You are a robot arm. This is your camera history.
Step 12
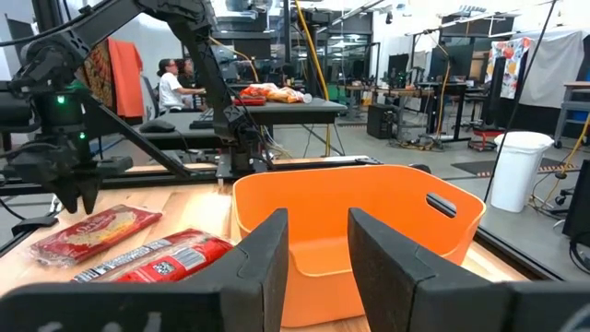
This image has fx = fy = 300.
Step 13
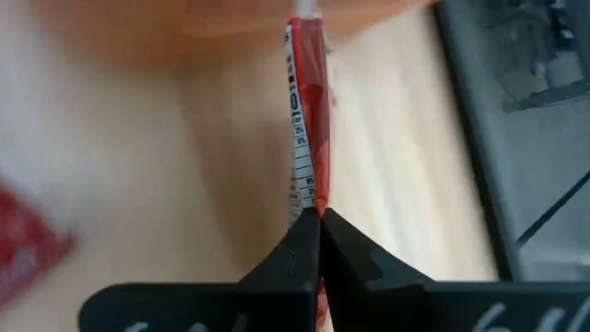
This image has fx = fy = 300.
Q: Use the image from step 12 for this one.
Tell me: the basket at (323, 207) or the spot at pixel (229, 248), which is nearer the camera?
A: The spot at pixel (229, 248)
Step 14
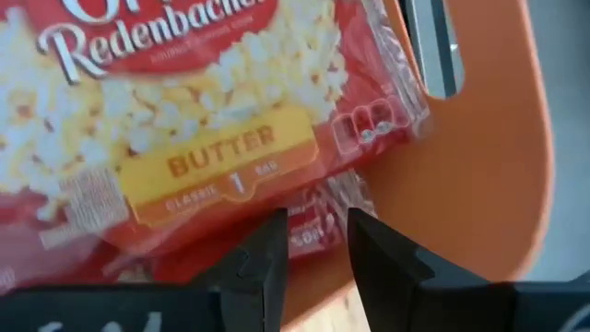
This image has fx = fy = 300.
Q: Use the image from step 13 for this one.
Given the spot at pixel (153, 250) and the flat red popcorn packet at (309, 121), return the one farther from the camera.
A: The spot at pixel (153, 250)
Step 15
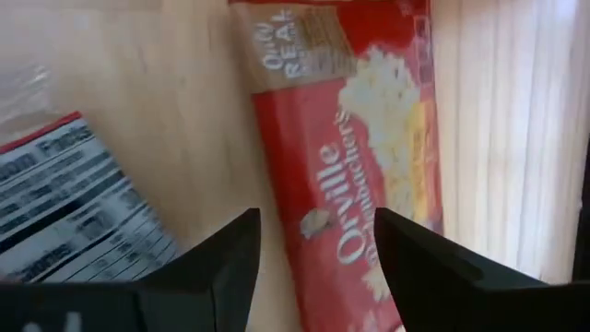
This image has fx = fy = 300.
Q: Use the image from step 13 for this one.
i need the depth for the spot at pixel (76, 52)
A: Approx. 5.9 inches
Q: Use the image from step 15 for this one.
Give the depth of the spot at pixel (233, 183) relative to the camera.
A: Approx. 4.6 inches
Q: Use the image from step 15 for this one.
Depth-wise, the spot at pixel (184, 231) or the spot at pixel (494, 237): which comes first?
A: The spot at pixel (184, 231)
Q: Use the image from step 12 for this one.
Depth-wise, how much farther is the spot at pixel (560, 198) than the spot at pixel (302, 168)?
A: Approx. 64.6 inches
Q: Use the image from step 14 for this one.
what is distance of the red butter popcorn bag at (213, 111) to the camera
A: Approx. 3.8 inches
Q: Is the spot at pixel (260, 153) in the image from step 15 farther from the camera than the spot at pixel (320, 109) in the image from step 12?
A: No
